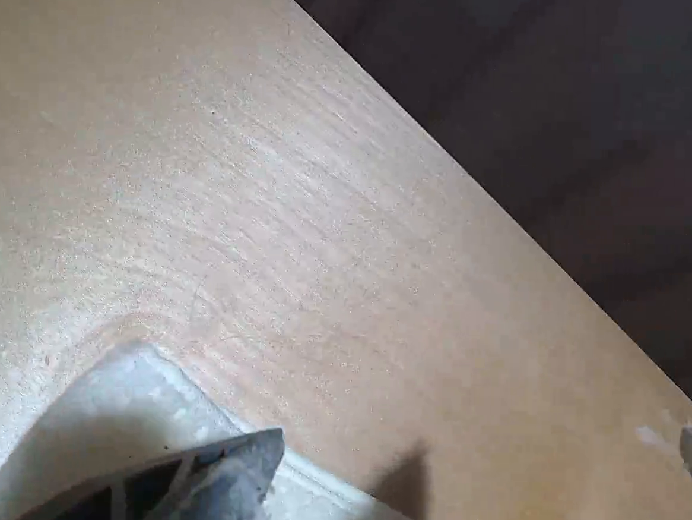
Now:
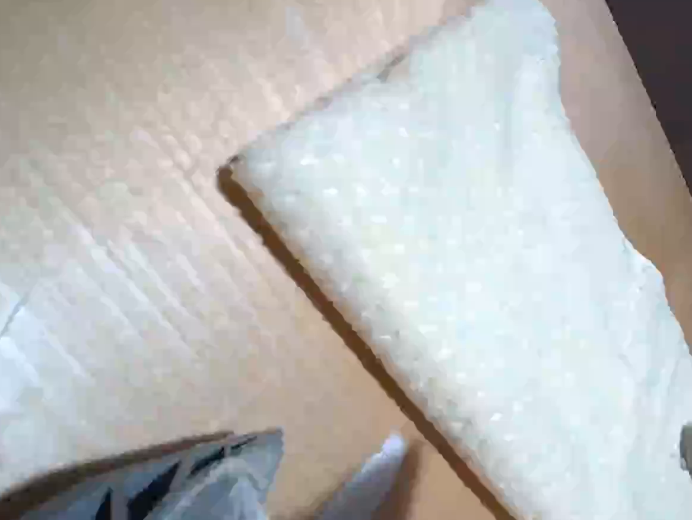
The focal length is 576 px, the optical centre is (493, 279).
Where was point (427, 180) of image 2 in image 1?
out of view
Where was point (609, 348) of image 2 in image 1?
out of view
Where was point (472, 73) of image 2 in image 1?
out of view
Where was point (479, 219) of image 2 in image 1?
out of view
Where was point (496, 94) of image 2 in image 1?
out of view
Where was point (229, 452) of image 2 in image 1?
on the gripper
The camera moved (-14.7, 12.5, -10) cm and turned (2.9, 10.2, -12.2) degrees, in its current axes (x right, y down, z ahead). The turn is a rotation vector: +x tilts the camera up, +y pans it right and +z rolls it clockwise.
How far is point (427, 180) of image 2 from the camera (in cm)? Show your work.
In image 1: out of view, so can't triangulate
Depth ≈ 17.6 cm
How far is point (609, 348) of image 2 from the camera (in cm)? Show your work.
In image 1: out of view, so can't triangulate
Depth ≈ 25.3 cm
